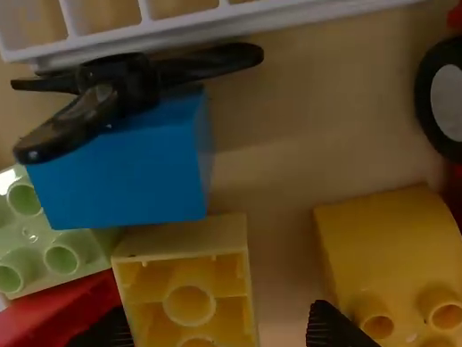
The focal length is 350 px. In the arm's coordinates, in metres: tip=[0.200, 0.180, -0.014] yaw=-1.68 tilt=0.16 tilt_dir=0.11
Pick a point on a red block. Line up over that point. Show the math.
Red block: pixel (30, 331)
Spot straight below the gripper: (221, 322)
Error right in the image ~ -0.045 m
Error up in the image ~ 0.006 m, after correcting for the viewing angle (in raw pixels, the point is below the landing spot)
Image right, in the arm's axes = (cos(yaw), sin(yaw)) = (cos(-1.68), sin(-1.68)) = (-0.109, -0.994)
Image up, in the arm's axes = (-sin(yaw), cos(yaw)) = (0.994, -0.109)
Move = error right * image right + error up * image up = -0.045 * (-0.109, -0.994) + 0.006 * (0.994, -0.109) = (0.011, 0.044) m
Target = tip + move = (0.200, 0.180) + (0.011, 0.044) = (0.211, 0.224) m
Length of the move = sqrt(0.011**2 + 0.044**2) = 0.045 m
Lined up to begin with (within 0.02 m)? 0.045 >= 0.02, so no
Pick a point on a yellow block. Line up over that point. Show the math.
Yellow block: pixel (397, 268)
Spot straight below the gripper: (221, 322)
Error right in the image ~ 0.043 m
Error up in the image ~ 0.020 m
Image right, in the arm's axes = (cos(yaw), sin(yaw)) = (cos(-1.68), sin(-1.68)) = (-0.109, -0.994)
Image up, in the arm's axes = (-sin(yaw), cos(yaw)) = (0.994, -0.109)
Move = error right * image right + error up * image up = 0.043 * (-0.109, -0.994) + 0.020 * (0.994, -0.109) = (0.015, -0.045) m
Target = tip + move = (0.200, 0.180) + (0.015, -0.045) = (0.215, 0.135) m
Length of the move = sqrt(0.015**2 + (-0.045)**2) = 0.047 m
Lined up to begin with (within 0.02 m)? 0.047 >= 0.02, so no
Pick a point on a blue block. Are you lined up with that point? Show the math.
Blue block: pixel (144, 172)
Spot straight below the gripper: (221, 322)
Error right in the image ~ -0.013 m
Error up in the image ~ 0.047 m
Image right, in the arm's axes = (cos(yaw), sin(yaw)) = (cos(-1.68), sin(-1.68)) = (-0.109, -0.994)
Image up, in the arm's axes = (-sin(yaw), cos(yaw)) = (0.994, -0.109)
Move = error right * image right + error up * image up = -0.013 * (-0.109, -0.994) + 0.047 * (0.994, -0.109) = (0.048, 0.008) m
Target = tip + move = (0.200, 0.180) + (0.048, 0.008) = (0.248, 0.188) m
Length of the move = sqrt(0.048**2 + 0.008**2) = 0.049 m
Lined up (within 0.02 m)? 0.049 >= 0.02, so no
